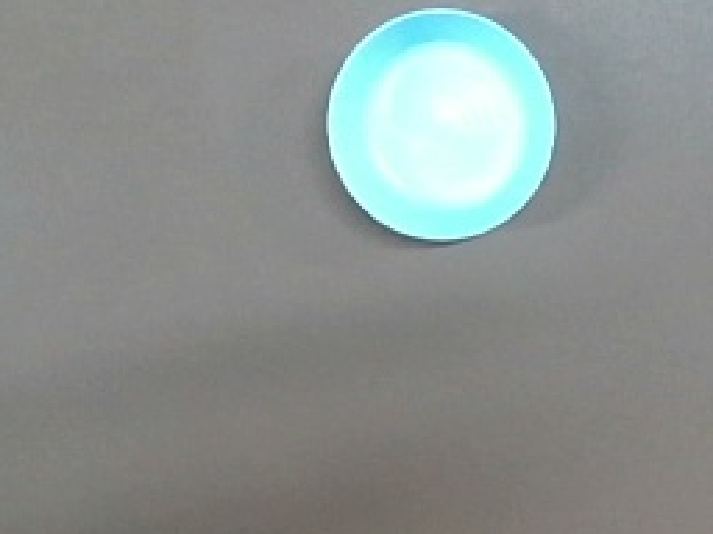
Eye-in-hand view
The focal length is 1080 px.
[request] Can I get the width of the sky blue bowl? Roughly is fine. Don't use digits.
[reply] Five inches.
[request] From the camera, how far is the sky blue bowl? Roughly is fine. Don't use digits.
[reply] Twenty-four inches.
